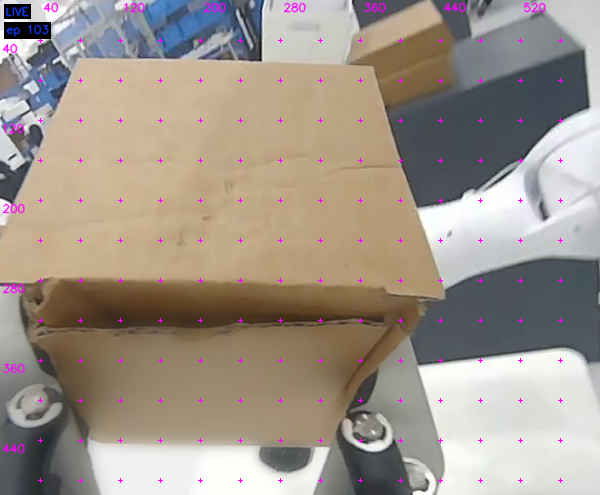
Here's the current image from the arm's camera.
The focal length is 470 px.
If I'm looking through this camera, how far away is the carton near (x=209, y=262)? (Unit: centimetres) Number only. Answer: 8.4
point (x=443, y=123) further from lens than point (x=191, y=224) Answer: Yes
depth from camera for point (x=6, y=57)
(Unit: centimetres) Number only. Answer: 690.5
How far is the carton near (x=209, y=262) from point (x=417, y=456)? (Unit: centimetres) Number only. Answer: 5.3
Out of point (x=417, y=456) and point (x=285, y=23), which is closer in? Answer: point (x=417, y=456)
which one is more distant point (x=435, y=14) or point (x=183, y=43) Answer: point (x=183, y=43)
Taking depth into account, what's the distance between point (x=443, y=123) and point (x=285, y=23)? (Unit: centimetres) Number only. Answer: 42.9
